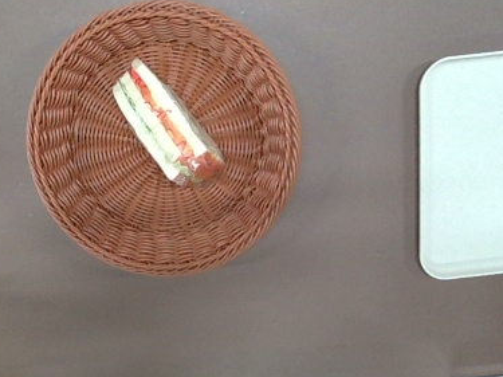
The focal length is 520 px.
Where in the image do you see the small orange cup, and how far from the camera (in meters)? I can't spot any small orange cup.
Give a pixel on the sandwich, and its distance along the optical axis in meters. [168, 122], 0.499 m
